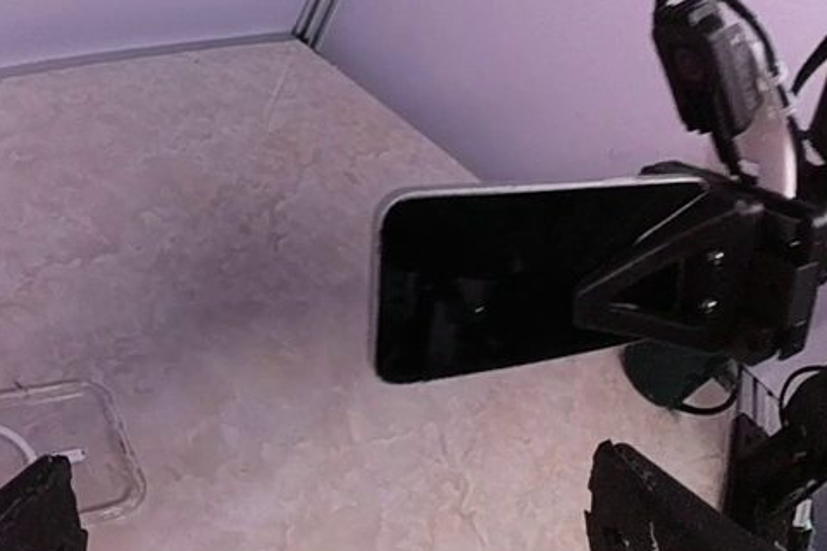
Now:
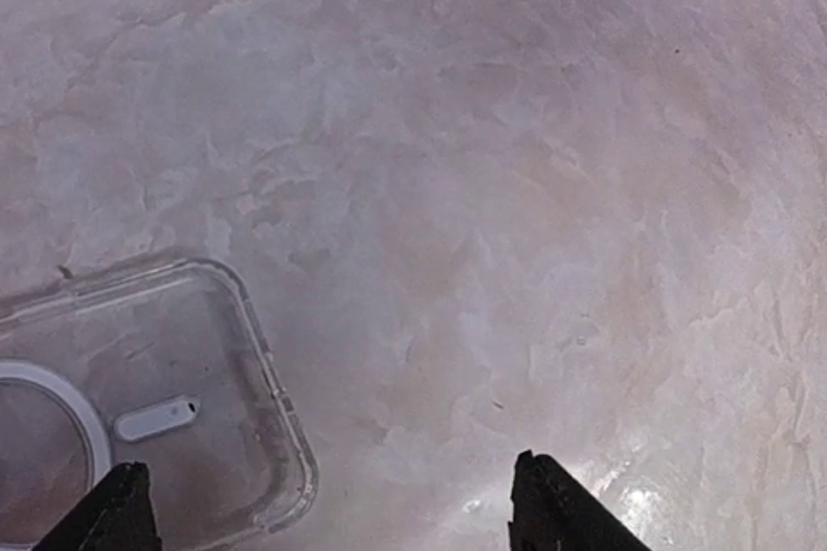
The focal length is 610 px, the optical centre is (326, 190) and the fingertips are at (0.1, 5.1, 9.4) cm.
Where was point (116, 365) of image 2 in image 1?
[44, 431]
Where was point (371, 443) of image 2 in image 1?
[174, 480]
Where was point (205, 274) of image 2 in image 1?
[92, 392]
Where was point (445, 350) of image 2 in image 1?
[214, 440]
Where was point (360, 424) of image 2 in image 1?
[168, 471]
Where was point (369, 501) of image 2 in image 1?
[173, 508]
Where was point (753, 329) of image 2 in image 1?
[422, 447]
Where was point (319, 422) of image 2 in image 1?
[147, 467]
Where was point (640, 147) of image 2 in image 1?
[342, 345]
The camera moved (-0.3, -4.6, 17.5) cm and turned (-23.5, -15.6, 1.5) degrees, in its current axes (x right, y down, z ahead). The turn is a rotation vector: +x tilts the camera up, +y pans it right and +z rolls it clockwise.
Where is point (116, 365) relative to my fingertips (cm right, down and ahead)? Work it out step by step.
Match in image 1: (44, 431)
Lens distortion: too large to triangulate
Depth ≈ 15.2 cm
Right of the camera ≈ -5.6 cm
Down from the camera ≈ 4.7 cm
Offset = (right, down, depth) - fingertips = (-5.6, 4.7, 15.2) - (0.1, 5.1, 9.4) = (-5.7, -0.4, 5.8) cm
Would closing now pinch that exact spot? no
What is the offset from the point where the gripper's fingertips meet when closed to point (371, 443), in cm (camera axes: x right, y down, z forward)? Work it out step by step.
Match in image 1: (174, 480)
Lens distortion: too large to triangulate
Depth ≈ 15.5 cm
Right of the camera ≈ 1.2 cm
Down from the camera ≈ 6.8 cm
Offset = (right, down, depth) - fingertips = (1.2, 6.8, 15.5) - (0.1, 5.1, 9.4) = (1.1, 1.7, 6.1) cm
Would closing now pinch that exact spot? no
